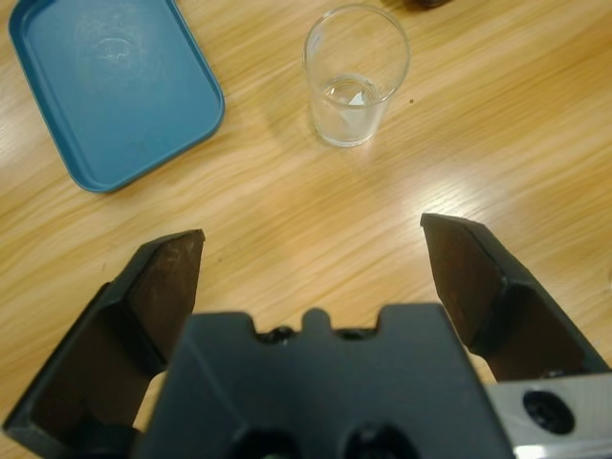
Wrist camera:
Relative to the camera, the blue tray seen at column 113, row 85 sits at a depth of twenty-eight centimetres.
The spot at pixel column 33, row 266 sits twenty-nine centimetres from the camera.
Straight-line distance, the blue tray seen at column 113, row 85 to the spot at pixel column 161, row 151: nine centimetres.
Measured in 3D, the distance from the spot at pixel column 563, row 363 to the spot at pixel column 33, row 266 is forty-two centimetres.
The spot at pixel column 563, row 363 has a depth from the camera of six centimetres.
